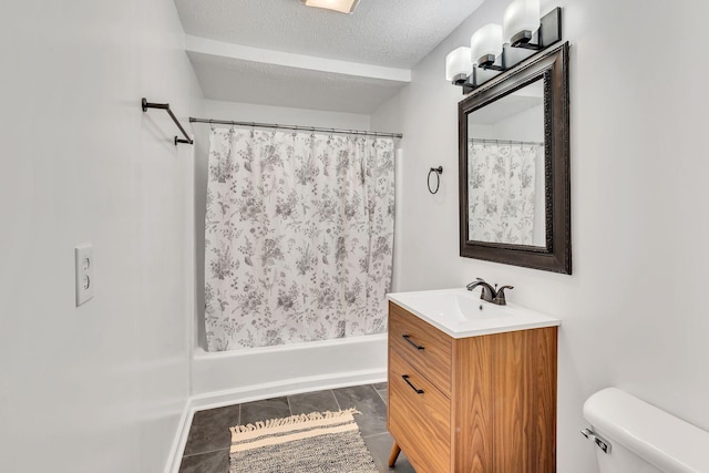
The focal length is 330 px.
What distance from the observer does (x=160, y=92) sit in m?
1.48

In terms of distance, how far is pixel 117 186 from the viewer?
98 cm

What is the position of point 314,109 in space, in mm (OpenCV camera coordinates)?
(-386, -1216, 3131)

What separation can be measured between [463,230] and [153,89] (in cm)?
164

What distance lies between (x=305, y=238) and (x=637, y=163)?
6.35 feet

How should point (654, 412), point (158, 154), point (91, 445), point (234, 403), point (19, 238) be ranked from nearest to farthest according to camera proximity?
1. point (19, 238)
2. point (91, 445)
3. point (654, 412)
4. point (158, 154)
5. point (234, 403)

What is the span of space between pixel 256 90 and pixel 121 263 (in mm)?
2089

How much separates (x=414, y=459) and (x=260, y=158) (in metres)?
2.03

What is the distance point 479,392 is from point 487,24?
1.60 m

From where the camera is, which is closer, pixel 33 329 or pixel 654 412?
pixel 33 329

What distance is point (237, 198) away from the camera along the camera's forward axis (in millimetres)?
2332

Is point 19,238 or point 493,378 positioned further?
point 493,378

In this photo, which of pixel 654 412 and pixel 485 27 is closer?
pixel 654 412

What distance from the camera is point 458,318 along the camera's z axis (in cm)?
162

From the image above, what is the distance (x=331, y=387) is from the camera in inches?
94.8

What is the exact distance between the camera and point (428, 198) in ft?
7.49

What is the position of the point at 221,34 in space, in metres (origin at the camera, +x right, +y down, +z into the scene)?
(-0.82, -1.24, 2.02)

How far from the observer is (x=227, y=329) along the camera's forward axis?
2.33m

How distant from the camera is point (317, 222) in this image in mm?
2506

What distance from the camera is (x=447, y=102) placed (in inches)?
80.0

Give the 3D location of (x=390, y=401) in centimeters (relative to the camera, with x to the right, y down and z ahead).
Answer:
(18, 83, 164)

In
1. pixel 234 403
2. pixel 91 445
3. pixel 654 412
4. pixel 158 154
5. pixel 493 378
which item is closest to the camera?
pixel 91 445

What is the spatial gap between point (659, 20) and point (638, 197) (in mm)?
517
